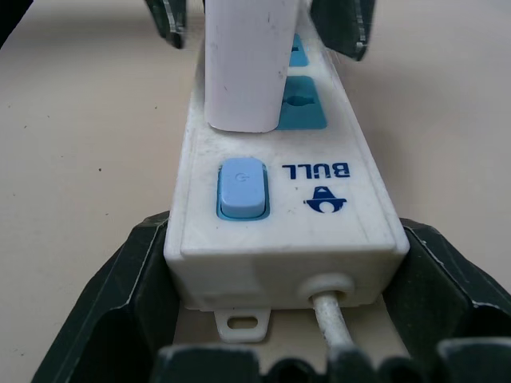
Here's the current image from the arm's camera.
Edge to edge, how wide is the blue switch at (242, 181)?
11 mm
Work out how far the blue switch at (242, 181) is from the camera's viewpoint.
77 mm
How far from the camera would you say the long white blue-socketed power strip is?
74 mm
